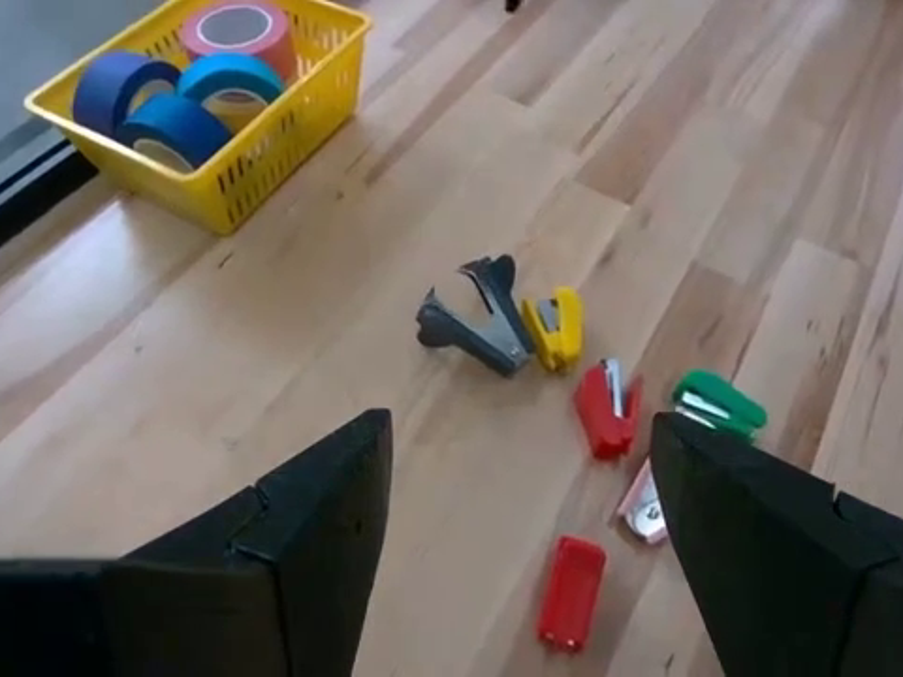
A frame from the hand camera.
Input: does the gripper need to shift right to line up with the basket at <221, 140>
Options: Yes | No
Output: No
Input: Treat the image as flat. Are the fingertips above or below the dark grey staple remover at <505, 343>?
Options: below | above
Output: below
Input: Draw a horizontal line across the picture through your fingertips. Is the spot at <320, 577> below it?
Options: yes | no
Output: yes
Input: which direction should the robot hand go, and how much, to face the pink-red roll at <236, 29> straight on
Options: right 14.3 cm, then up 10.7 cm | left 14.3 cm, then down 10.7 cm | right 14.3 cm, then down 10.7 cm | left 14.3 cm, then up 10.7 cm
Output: left 14.3 cm, then up 10.7 cm
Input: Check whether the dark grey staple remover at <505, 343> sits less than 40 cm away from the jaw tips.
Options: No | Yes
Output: Yes
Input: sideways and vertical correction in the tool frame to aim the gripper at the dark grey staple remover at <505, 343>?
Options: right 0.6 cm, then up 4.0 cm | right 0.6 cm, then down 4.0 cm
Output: right 0.6 cm, then down 4.0 cm
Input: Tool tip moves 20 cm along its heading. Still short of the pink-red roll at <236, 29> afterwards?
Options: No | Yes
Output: Yes
